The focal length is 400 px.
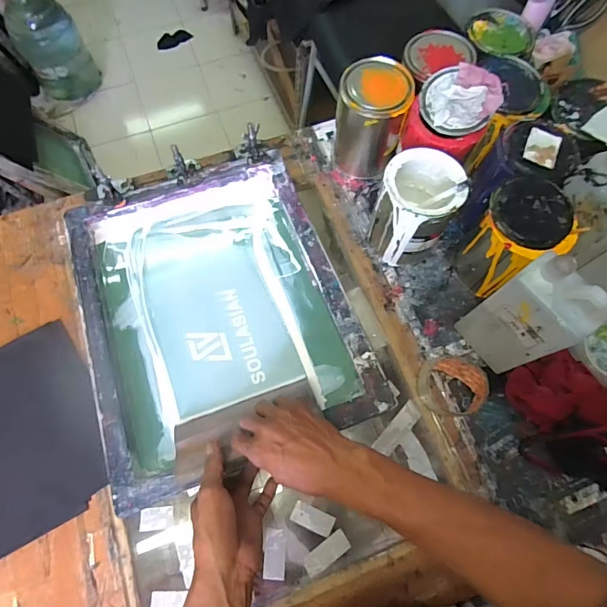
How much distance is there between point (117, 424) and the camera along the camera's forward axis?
50.0 centimetres

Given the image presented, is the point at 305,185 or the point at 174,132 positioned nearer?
the point at 305,185

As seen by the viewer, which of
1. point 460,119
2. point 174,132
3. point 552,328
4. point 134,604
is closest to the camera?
point 552,328

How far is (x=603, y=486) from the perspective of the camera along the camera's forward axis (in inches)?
21.28

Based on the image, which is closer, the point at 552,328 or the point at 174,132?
the point at 552,328

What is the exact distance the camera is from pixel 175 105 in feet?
5.784

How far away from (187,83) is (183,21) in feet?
1.000

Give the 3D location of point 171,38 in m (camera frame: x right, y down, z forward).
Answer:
(-0.588, -1.180, 1.794)

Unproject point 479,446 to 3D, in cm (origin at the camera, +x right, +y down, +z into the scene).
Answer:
(24.3, 19.7, 55.4)

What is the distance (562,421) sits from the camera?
0.541m

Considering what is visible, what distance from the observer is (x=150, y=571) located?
504mm

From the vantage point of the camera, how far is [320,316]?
585 mm

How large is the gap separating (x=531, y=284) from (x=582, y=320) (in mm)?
60

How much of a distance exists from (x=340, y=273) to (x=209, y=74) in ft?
5.098

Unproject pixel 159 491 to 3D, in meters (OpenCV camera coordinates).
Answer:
(-0.169, 0.221, 0.472)

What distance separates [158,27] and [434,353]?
1.975 meters

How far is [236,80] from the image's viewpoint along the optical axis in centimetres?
178.2

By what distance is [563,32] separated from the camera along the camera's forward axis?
661 millimetres

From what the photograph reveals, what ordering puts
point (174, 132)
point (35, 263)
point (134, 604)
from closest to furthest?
point (134, 604) → point (35, 263) → point (174, 132)

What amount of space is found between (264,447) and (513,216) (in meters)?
0.410

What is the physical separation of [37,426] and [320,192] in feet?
1.810

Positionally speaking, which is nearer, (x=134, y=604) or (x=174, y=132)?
(x=134, y=604)

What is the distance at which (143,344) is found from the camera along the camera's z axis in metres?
0.572
